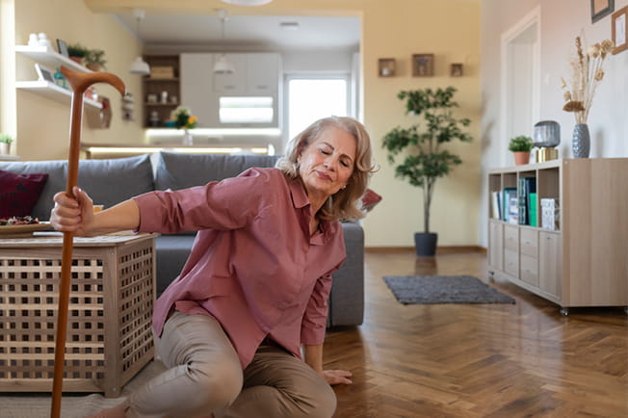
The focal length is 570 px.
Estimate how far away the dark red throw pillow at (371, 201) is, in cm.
303.7
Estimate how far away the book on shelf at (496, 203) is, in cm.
462.5
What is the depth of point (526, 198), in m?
3.91
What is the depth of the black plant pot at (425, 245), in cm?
623.4
